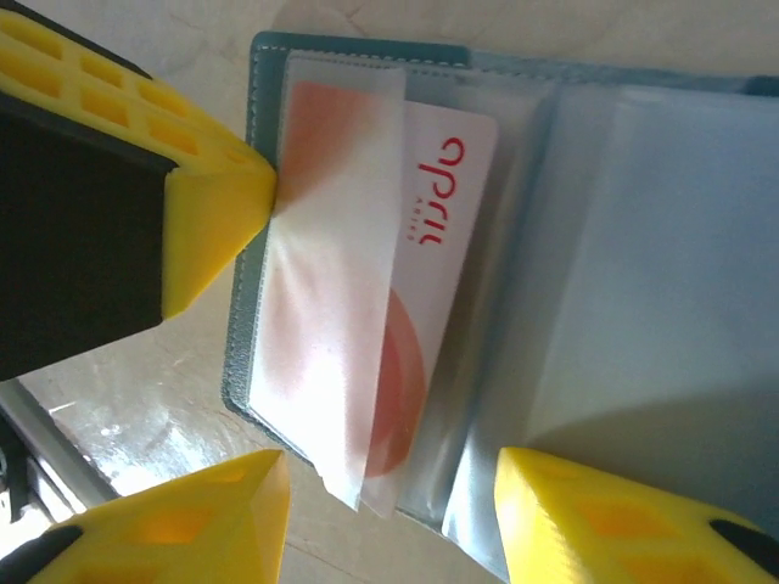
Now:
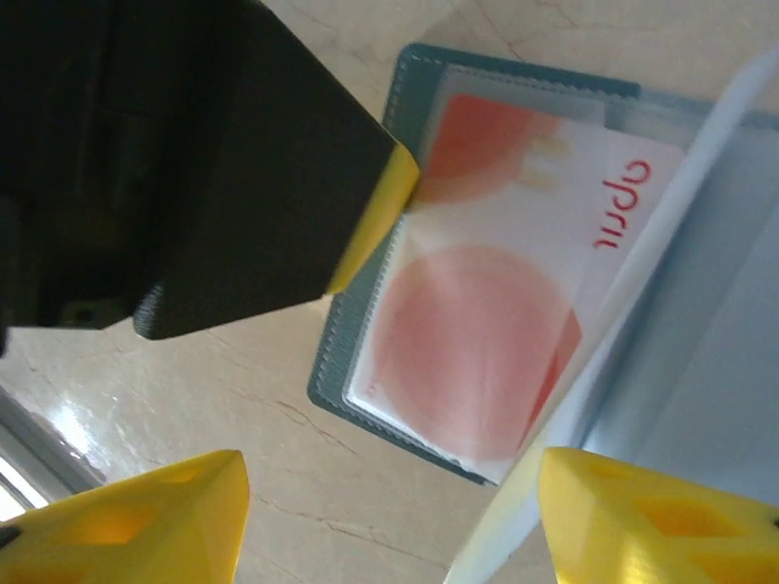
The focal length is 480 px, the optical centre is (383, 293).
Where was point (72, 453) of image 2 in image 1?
[85, 456]
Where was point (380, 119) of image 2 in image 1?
[251, 118]
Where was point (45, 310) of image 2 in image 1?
moved
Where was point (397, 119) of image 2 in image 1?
[258, 116]
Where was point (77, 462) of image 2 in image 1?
[92, 466]
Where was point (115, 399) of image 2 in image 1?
[106, 407]
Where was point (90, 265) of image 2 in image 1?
out of view
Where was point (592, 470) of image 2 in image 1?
on the gripper
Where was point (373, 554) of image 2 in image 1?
[311, 567]
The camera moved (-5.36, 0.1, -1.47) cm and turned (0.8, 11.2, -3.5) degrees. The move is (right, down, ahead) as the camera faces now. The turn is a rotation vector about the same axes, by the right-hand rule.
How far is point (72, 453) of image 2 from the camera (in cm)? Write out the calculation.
In image 1: (85, 456)
Lens distortion: small
With the camera's turn undone = (85, 456) rotated by (-0.8, -11.2, 3.5) degrees = (-79, 466)
Shift in x = -79 - 72 = -151 px
Pixels from centre = -79 - 383 = -462 px
Depth = (focal length · move right - pixels from centre · move ahead) / shift = (480 · (-5.36) - (-462) · (-1.47)) / (-151) = (-2572.8 - 679.14) / (-151) = -3251.94 / (-151) = 21.5 cm
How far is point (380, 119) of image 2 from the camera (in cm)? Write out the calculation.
In image 1: (251, 118)
Lens distortion: small
With the camera's turn undone = (251, 118) rotated by (-0.8, -11.2, 3.5) degrees = (156, 101)
Shift in x = 156 - 380 = -224 px
Pixels from centre = 156 - 383 = -227 px
Depth = (focal length · move right - pixels from centre · move ahead) / shift = (480 · (-5.36) - (-227) · (-1.47)) / (-224) = (-2572.8 - 333.69) / (-224) = -2906.49 / (-224) = 13.0 cm
